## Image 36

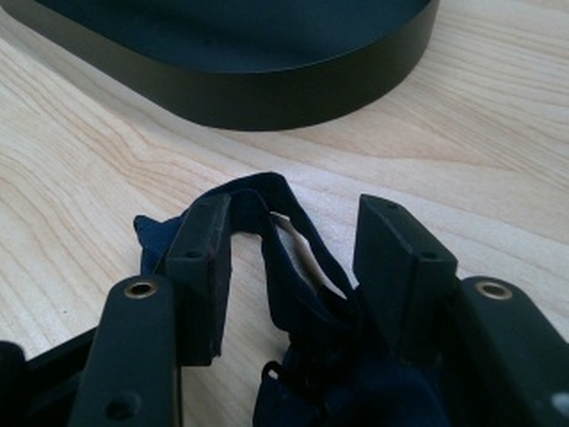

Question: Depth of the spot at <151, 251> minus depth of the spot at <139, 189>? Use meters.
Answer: About -0.036 m.

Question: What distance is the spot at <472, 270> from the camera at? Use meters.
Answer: It's 0.122 m away.

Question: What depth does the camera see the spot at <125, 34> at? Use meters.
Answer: Around 0.202 m.

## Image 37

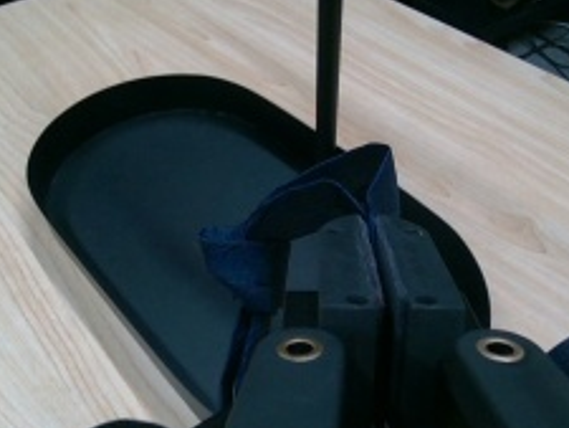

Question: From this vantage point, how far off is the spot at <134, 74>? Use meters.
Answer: Approximately 0.448 m.

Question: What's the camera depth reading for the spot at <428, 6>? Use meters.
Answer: I'd estimate 1.656 m.

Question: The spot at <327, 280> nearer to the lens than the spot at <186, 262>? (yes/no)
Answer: Yes.

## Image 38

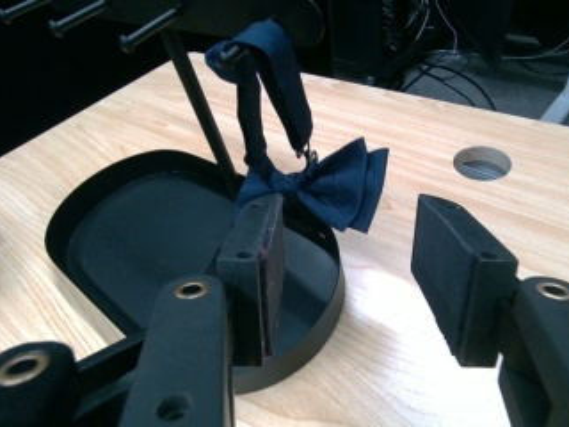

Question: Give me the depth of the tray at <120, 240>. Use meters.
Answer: It's about 0.372 m away.

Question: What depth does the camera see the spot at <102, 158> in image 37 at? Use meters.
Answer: Around 0.373 m.

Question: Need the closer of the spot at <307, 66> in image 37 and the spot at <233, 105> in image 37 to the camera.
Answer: Should be the spot at <233, 105> in image 37.

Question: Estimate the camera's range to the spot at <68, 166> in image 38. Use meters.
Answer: About 0.494 m.

